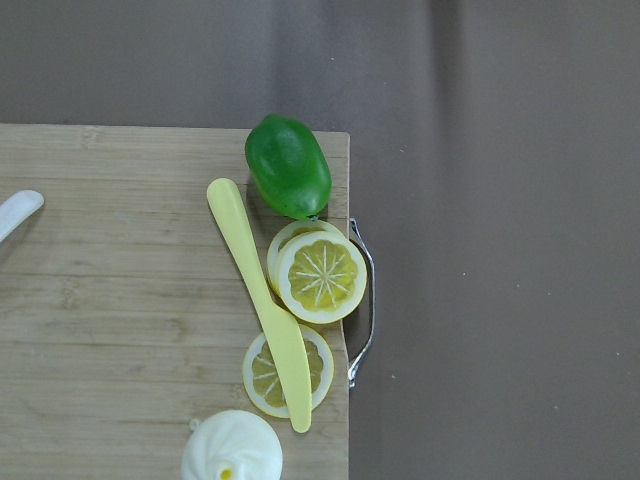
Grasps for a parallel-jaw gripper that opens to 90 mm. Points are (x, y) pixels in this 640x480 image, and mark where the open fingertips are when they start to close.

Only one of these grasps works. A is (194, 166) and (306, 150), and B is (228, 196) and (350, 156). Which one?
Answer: B

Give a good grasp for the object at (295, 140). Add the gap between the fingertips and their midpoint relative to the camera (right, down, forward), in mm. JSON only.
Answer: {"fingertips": [[241, 192], [337, 157]], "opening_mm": 70, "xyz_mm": [-22, -43, 315]}

